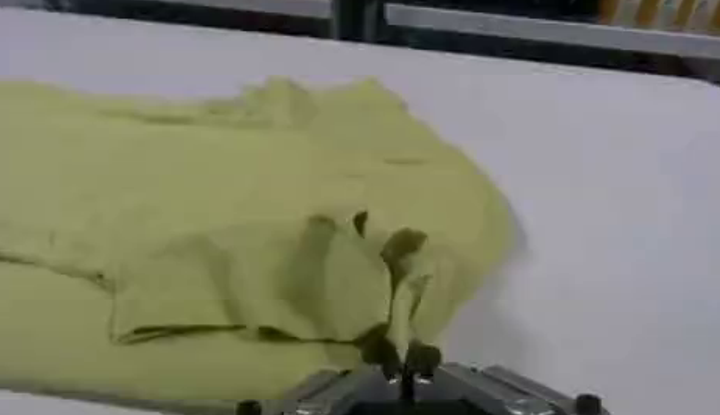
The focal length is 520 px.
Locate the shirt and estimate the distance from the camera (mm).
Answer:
(120, 216), 310 mm

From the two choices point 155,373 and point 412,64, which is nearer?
point 155,373

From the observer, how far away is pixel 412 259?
0.863ft

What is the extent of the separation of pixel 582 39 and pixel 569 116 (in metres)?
0.644

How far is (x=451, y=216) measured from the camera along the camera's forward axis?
330mm

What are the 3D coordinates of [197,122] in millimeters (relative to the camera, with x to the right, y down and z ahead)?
(-128, -66, 420)

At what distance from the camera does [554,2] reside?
1.050 meters

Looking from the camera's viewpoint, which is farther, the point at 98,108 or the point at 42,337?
the point at 98,108

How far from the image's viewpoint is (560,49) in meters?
1.245

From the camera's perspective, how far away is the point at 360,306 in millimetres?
235

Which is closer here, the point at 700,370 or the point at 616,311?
the point at 700,370

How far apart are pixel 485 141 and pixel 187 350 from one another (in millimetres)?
303

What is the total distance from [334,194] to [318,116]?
119mm

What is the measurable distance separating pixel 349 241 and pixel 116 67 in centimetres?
39.4

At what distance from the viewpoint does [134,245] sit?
28.3 centimetres

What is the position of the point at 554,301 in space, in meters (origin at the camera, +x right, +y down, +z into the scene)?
(0.109, 0.053, 0.280)

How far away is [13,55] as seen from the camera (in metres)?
0.546

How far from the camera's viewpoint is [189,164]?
14.54 inches
